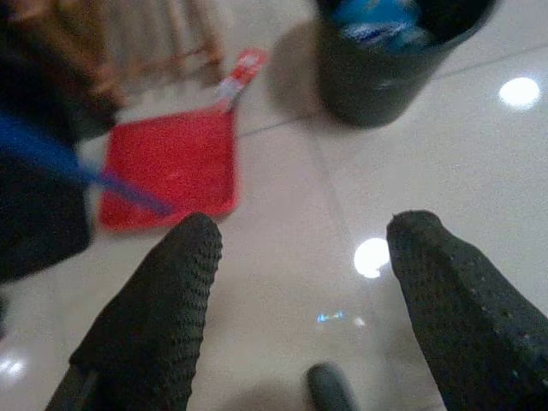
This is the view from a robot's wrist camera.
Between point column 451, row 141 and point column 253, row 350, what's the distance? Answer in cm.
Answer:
56.0 cm
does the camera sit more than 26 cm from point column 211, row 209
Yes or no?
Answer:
yes
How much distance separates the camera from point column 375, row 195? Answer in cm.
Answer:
68.1 cm
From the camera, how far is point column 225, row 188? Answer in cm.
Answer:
67.9 cm
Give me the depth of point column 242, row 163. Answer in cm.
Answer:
70.5 cm
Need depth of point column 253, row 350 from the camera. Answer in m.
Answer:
0.629 m
